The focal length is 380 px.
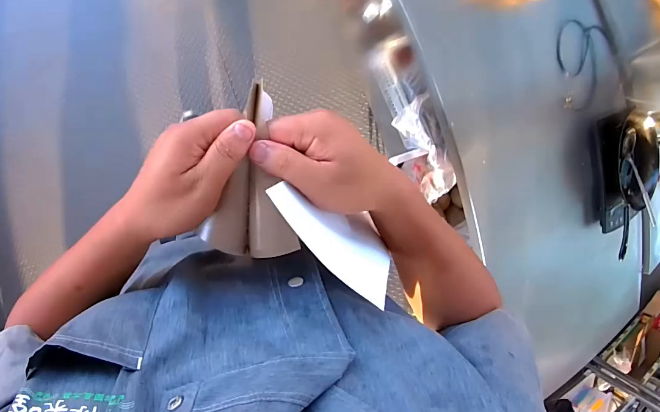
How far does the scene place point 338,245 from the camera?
303mm

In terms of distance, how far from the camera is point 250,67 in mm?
1379

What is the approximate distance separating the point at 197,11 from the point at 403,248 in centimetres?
139.1

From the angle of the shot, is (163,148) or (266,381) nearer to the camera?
(266,381)

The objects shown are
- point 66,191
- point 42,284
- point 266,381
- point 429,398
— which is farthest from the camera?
point 66,191

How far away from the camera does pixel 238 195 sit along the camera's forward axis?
12.45 inches

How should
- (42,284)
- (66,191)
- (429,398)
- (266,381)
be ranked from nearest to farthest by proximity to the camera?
(266,381)
(429,398)
(42,284)
(66,191)

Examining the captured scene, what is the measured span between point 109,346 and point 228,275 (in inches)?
5.74

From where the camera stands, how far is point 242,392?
0.666 feet

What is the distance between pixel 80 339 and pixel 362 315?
231 mm

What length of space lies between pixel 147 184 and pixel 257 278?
0.142 meters

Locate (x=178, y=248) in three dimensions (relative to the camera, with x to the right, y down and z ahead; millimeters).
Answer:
(-174, 53, 413)

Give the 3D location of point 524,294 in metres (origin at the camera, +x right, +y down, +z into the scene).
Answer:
(0.527, 0.243, 0.891)

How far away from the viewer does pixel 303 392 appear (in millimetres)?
212

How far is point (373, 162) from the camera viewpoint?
1.033ft

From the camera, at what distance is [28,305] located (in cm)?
27.8

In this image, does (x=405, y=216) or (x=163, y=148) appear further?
(x=405, y=216)

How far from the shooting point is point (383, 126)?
4.747ft

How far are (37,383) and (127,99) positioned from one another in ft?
4.727

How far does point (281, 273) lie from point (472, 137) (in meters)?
0.644

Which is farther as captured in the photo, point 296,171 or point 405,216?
point 405,216

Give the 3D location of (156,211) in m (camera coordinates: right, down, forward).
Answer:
(-0.132, 0.006, 0.266)

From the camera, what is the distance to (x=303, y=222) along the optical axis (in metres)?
0.282
